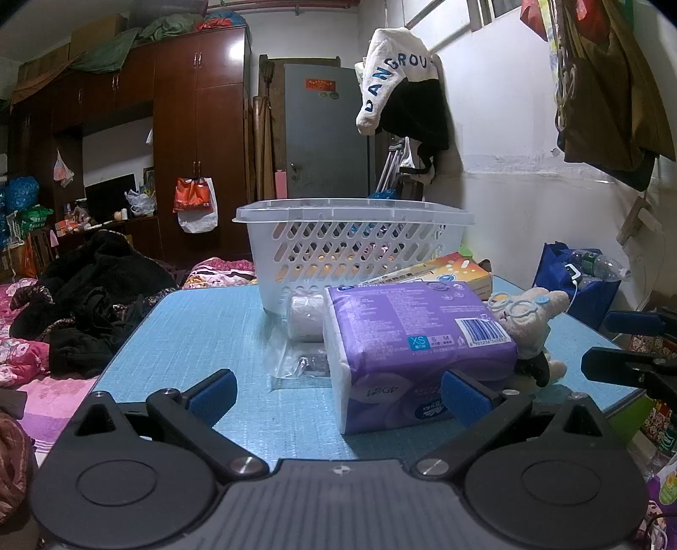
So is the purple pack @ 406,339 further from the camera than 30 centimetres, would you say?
nope

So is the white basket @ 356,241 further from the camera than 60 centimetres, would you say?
nope

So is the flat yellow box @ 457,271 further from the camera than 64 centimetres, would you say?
nope

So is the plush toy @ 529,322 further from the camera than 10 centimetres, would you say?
yep

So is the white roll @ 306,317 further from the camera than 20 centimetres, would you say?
yep

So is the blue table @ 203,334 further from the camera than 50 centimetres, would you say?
nope

